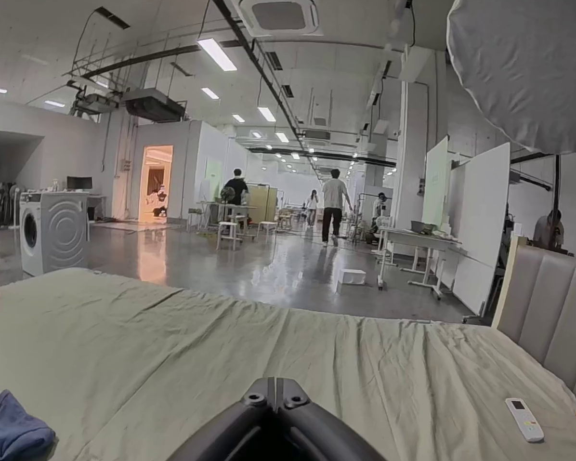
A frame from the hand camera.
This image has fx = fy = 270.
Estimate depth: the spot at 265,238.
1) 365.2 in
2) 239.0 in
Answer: 2
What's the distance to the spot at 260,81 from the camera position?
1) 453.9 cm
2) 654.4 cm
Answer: 2
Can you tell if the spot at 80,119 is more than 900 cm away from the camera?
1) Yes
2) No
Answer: 2
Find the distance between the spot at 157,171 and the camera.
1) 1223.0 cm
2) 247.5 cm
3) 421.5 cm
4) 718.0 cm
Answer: 4
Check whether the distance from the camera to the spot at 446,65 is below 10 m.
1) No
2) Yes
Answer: 2
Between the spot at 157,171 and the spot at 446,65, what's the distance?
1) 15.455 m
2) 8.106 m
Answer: 2
